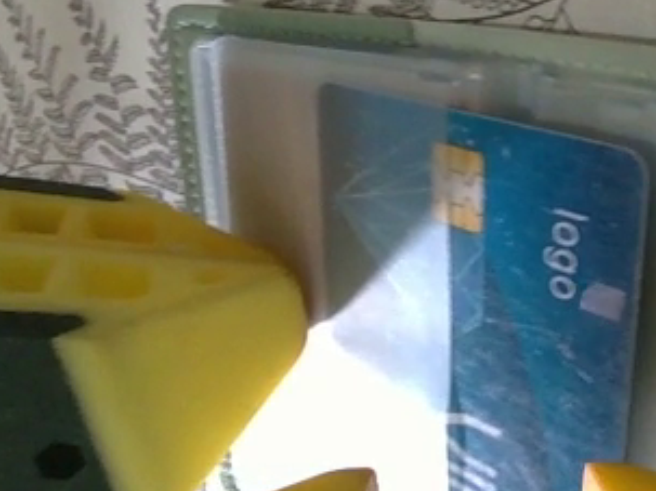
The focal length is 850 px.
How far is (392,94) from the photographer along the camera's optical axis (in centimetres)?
12.3

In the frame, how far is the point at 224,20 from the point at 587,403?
0.315 feet

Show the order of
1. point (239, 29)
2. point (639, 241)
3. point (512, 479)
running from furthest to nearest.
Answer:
point (239, 29) → point (512, 479) → point (639, 241)

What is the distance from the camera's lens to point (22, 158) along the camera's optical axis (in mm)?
252

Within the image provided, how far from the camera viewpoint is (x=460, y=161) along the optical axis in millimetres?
114

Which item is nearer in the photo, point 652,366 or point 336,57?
point 652,366

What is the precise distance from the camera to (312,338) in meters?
0.156

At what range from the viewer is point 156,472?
0.405 ft

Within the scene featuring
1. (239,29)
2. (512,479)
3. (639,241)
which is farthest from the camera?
(239,29)

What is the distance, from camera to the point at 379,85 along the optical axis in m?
0.125

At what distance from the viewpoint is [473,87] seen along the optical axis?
112mm

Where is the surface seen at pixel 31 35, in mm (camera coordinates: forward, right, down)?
(224, -74, -53)

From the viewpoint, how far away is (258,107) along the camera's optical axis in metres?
0.152

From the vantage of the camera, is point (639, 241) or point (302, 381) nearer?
point (639, 241)

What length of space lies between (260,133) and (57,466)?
0.208 ft

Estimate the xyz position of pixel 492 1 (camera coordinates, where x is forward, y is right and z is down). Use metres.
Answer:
(0.109, 0.022, -0.033)

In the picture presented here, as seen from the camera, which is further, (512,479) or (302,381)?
(302,381)

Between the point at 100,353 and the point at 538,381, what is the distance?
5.6 cm

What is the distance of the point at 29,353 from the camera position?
112mm

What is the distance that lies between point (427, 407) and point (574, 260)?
0.042 m

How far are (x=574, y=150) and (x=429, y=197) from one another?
0.088 feet

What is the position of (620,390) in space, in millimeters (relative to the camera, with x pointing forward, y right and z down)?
(103, 37, 18)
